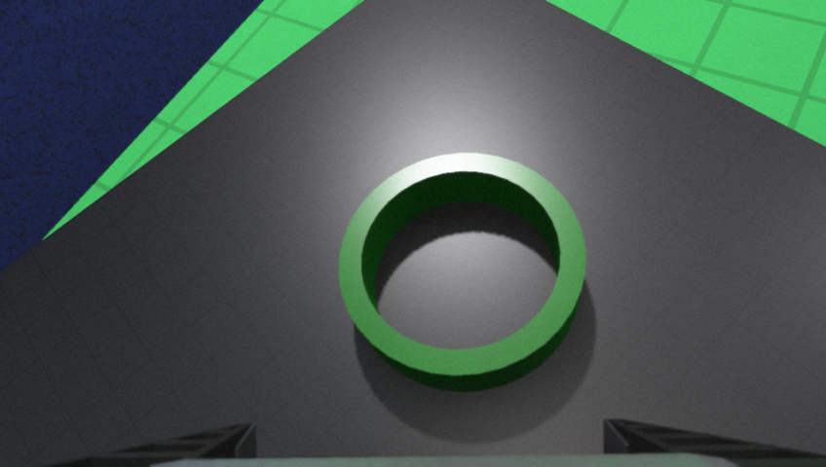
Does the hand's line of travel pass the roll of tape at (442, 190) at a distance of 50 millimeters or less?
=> No.
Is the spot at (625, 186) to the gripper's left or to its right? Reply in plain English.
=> Compared with the jaws, the spot at (625, 186) is off to the right.
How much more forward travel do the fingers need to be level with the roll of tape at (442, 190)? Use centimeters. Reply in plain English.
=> Along where the gripper points, the separation between its tips and the roll of tape at (442, 190) is 8.0 centimeters.
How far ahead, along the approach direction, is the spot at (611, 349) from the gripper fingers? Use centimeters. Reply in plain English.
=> The fingertips would draw even with the spot at (611, 349) after a forward move of 4.4 centimeters.
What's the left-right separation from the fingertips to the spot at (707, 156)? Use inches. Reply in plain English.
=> The off-center distance of the spot at (707, 156) from the gripper centerline is 4.8 inches right.
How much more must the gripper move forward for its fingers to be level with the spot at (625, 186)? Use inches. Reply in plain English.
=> To be level with the spot at (625, 186), the gripper must still advance 3.1 inches.
